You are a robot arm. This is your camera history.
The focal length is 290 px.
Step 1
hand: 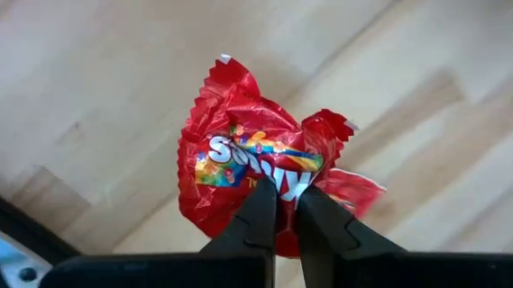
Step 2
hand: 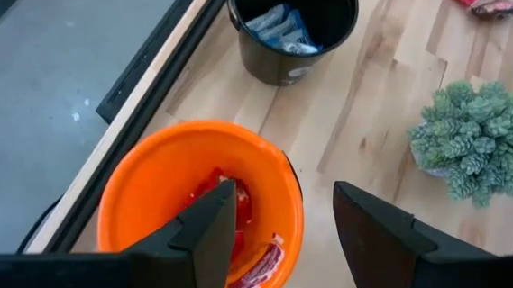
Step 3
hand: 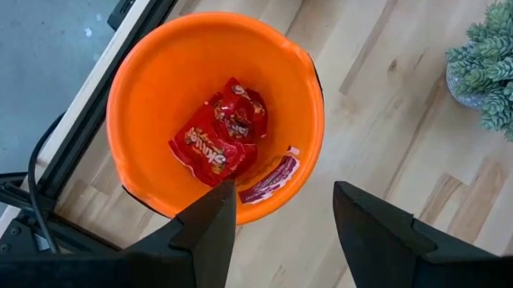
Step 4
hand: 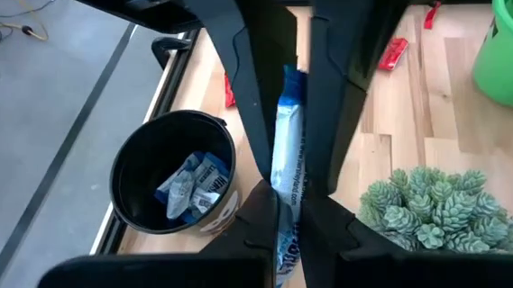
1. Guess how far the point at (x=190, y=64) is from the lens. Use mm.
549mm
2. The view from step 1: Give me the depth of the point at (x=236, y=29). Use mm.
176mm
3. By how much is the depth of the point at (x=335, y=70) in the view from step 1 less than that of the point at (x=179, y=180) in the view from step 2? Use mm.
127mm
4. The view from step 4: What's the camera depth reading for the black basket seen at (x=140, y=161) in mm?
373mm
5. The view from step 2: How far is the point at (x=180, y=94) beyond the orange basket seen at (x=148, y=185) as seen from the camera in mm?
125mm
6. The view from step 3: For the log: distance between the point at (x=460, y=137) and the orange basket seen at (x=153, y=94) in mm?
387mm
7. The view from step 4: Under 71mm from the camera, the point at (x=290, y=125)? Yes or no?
No
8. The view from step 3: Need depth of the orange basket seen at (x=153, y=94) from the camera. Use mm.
257mm
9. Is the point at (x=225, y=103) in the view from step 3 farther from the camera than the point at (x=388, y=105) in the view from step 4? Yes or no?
No
